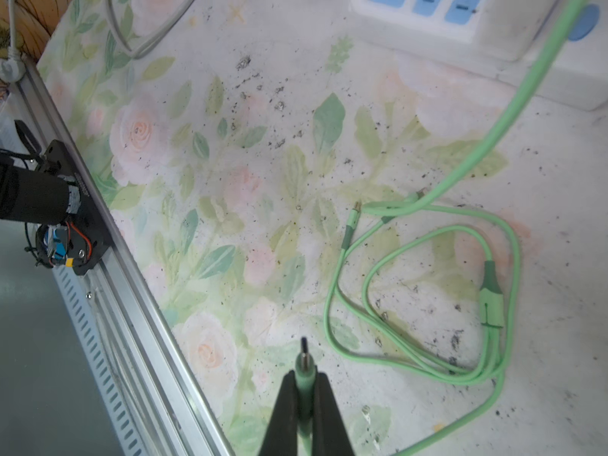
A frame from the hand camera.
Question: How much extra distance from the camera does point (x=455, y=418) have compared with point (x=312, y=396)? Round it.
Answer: ~10 centimeters

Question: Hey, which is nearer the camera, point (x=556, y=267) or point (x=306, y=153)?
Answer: Point (x=556, y=267)

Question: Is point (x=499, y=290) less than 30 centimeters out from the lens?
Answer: Yep

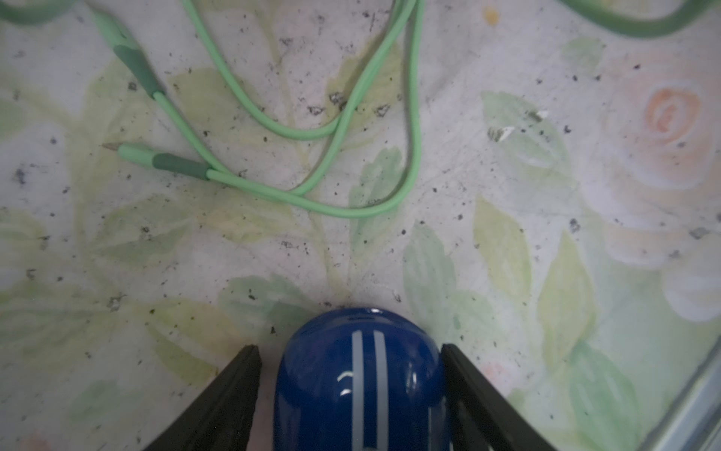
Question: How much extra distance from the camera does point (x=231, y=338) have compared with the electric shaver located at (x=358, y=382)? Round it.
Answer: ~2 centimeters

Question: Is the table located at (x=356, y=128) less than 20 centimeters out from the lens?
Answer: Yep

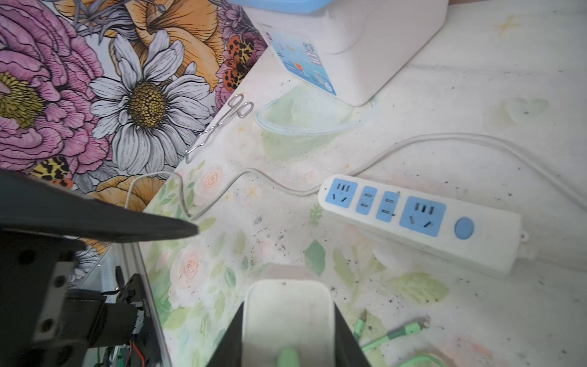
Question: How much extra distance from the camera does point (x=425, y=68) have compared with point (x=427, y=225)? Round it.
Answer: ~10 centimeters

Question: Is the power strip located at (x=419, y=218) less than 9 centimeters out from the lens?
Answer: Nope

